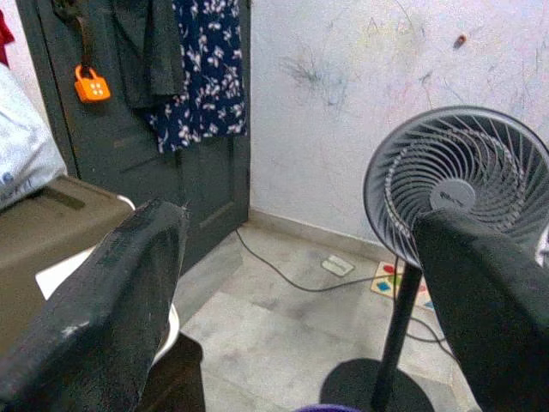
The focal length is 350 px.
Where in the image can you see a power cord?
[283,276]

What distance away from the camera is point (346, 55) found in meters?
1.17

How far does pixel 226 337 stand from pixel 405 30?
42.93 inches

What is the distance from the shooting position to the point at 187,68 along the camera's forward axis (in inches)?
39.29

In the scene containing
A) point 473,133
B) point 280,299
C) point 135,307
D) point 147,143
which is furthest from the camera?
point 280,299

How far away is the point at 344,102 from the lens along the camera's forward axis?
4.068ft

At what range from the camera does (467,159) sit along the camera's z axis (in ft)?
1.61

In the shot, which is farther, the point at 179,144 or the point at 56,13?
the point at 179,144

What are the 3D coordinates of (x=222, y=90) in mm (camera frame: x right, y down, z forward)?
(-172, -363, 1124)

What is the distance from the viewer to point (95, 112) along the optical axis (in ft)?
2.71

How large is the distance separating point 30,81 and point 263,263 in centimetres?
94.3

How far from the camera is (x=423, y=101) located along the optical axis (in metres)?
1.13

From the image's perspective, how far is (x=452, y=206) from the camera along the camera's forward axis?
19.84 inches

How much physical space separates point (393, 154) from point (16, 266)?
1.560ft

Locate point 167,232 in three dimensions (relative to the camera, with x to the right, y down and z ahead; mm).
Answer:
(-25, 7, 80)

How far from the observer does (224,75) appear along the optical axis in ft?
3.63

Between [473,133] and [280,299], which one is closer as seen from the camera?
[473,133]

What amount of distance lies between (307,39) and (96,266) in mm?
1291
